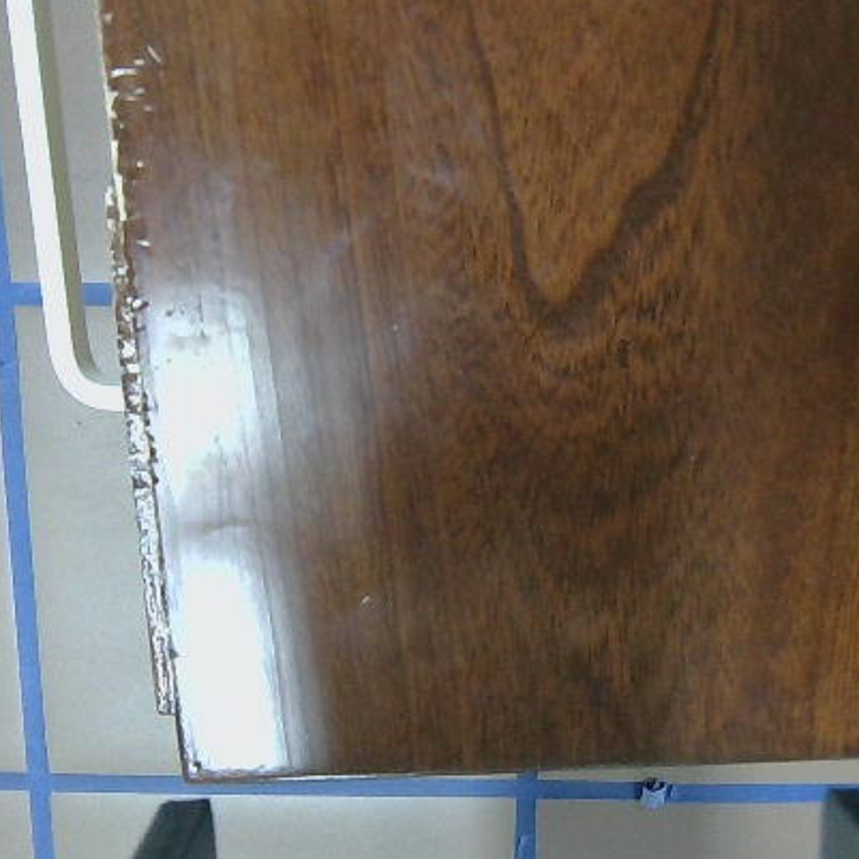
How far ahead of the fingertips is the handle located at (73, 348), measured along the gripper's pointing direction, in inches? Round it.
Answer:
5 in.
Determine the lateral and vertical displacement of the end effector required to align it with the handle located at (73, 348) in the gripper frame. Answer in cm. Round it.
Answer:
12 cm to the left, then 8 cm up.
